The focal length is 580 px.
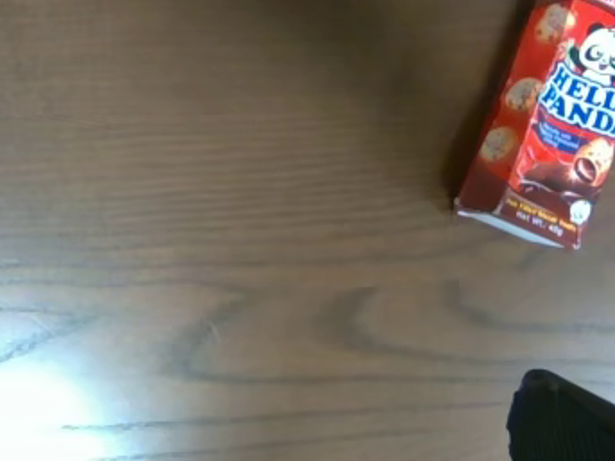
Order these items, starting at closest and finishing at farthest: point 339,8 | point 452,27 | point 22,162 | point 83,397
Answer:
point 22,162 → point 83,397 → point 339,8 → point 452,27

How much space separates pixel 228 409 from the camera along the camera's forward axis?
13.07 inches

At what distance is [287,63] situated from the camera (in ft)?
1.05

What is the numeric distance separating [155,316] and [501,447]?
0.24 m

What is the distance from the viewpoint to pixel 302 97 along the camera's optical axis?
1.072ft

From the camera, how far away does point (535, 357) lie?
406 mm

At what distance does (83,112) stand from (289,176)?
117 millimetres

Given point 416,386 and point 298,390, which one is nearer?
point 298,390

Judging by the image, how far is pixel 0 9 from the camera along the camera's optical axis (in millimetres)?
264

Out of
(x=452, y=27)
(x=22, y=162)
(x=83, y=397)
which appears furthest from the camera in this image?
(x=452, y=27)

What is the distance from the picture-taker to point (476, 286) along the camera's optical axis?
1.255ft

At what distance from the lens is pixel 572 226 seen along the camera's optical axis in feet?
1.12

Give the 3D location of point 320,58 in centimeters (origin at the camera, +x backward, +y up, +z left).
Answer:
(-32.8, 9.7, -0.6)

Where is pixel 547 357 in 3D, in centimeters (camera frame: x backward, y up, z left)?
(-40.9, -8.3, -15.5)

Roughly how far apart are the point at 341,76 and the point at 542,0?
0.12 metres

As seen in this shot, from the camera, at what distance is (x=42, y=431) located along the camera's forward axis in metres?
0.29

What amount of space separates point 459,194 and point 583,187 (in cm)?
6.3

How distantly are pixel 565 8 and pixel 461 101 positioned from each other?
2.81 inches

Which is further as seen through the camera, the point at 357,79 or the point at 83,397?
the point at 357,79

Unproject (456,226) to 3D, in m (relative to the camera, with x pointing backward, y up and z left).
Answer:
(-0.372, 0.003, -0.089)

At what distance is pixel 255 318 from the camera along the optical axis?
33.2cm

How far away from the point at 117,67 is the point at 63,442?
20.1 cm

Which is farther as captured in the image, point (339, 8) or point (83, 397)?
point (339, 8)
